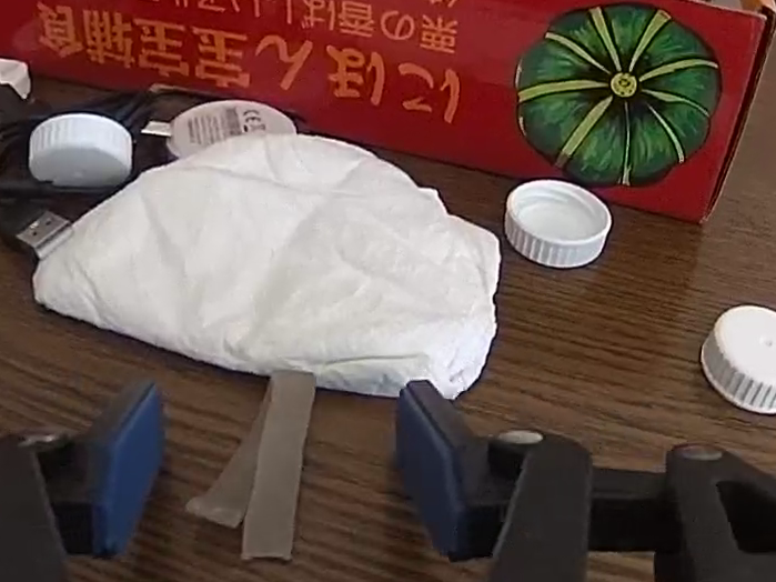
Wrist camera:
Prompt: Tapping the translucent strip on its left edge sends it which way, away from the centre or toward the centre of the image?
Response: toward the centre

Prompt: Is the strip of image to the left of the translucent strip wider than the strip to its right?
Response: no

